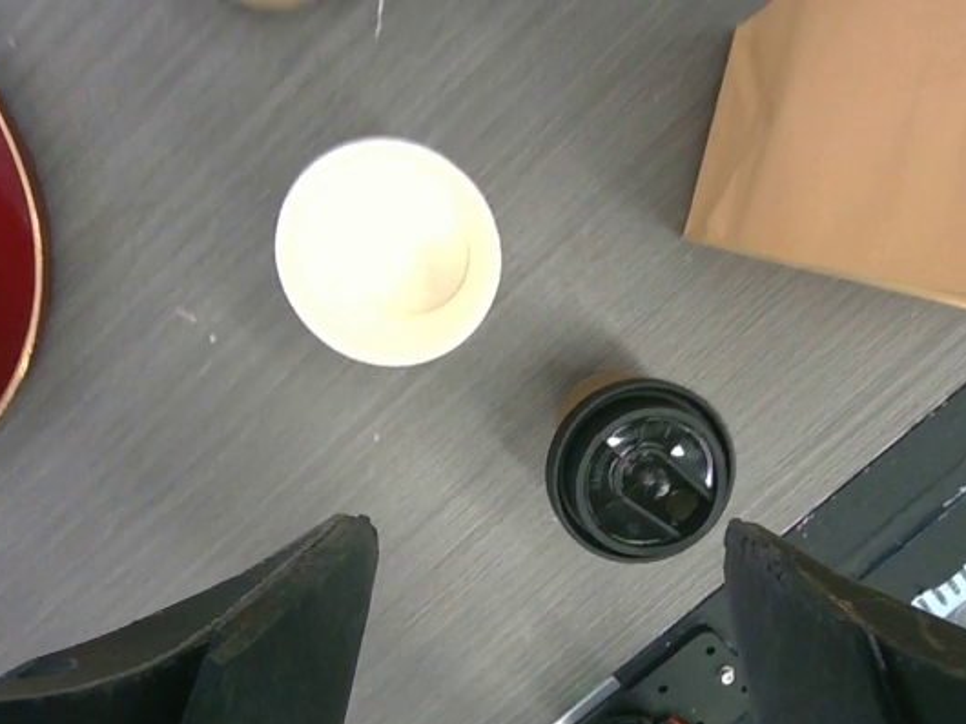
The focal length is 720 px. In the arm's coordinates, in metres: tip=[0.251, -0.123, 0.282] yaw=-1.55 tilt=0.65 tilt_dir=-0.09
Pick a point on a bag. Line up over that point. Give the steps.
Bag: pixel (919, 146)
Spot straight below the gripper: (511, 366)
Error right in the image ≈ 0.108 m
Error up in the image ≈ 0.087 m
Image right, in the arm's axes = (cos(yaw), sin(yaw)) = (cos(-1.55), sin(-1.55)) = (0.021, -1.000)
Image up, in the arm's axes = (-sin(yaw), cos(yaw)) = (1.000, 0.021)
Move = error right × image right + error up × image up = 0.108 × (0.021, -1.000) + 0.087 × (1.000, 0.021) = (0.089, -0.106) m
New position = tip + move = (0.251, -0.123) + (0.089, -0.106) = (0.340, -0.229) m
Length of the move = √(0.089² + (-0.106)²) = 0.138 m
Lined up to begin with (within 0.02 m)? 0.138 ≥ 0.02, so no
